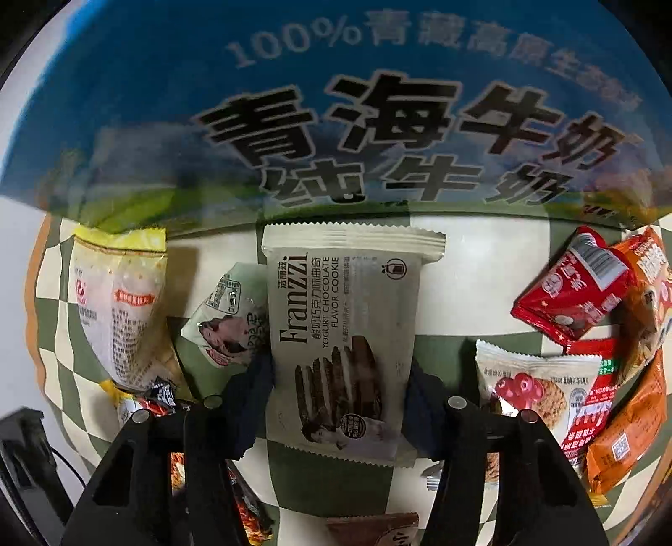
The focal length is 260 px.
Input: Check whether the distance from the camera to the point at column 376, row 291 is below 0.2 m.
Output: yes
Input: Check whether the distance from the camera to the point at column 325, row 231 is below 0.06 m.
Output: no
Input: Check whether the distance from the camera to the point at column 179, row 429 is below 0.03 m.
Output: no
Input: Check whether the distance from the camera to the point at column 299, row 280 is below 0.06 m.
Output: no
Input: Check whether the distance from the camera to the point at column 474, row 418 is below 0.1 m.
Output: yes
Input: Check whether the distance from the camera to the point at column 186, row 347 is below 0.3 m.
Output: yes
